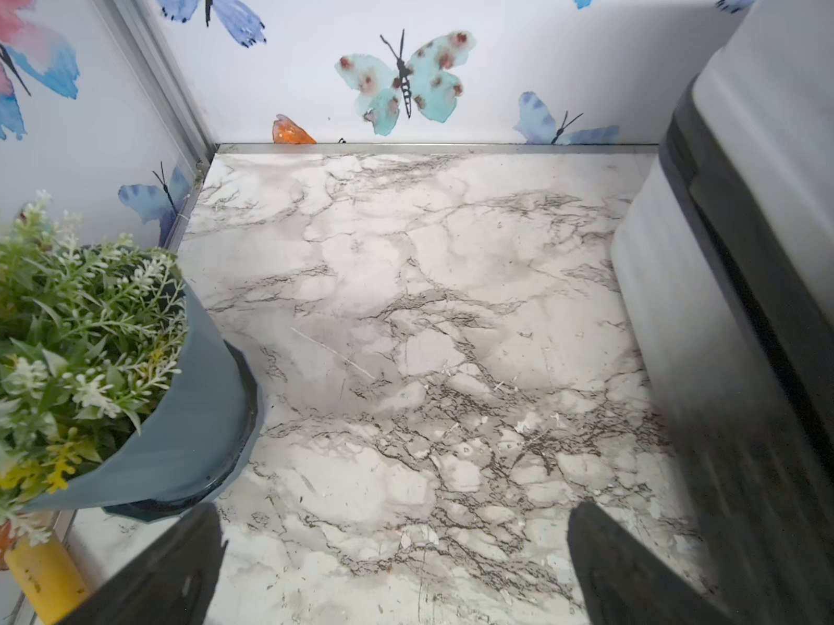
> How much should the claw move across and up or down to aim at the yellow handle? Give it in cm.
left: 22.0 cm, then down: 14.3 cm
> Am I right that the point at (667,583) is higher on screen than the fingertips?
no
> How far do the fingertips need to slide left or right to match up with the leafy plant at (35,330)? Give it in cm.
left: 15.6 cm
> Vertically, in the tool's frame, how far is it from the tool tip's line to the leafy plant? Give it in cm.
up: 1.4 cm
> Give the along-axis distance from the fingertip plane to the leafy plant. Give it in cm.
7.3 cm
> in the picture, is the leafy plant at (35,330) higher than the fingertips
yes
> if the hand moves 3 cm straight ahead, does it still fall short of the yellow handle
yes
